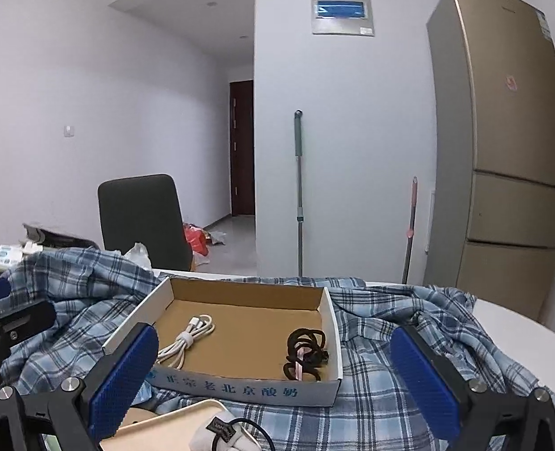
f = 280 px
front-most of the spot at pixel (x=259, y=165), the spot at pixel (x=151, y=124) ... The spot at pixel (x=259, y=165)
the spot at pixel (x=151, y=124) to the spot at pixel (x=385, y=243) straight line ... 2.29 m
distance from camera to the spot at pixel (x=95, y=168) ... 1.72 m
